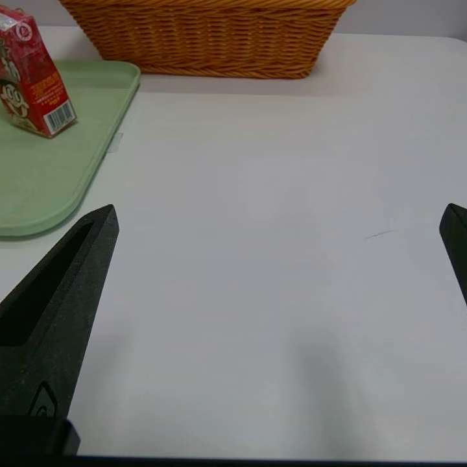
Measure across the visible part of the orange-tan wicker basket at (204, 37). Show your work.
Physical size ≈ 23.6 cm
Opposite edges: (90, 39), (326, 39)
Apparent size = 326 - 90 = 236 px
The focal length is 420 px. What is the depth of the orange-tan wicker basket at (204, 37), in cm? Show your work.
Depth = focal length × physical size / apparent size = 420 × 23.6 / 236 = 42.0 cm
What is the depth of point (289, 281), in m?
0.238
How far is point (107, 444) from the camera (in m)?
0.170
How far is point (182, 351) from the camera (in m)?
0.203
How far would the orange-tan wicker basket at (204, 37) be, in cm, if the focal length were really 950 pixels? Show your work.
Depth = focal length × physical size / apparent size = 950 × 23.6 / 236 = 95.0 cm
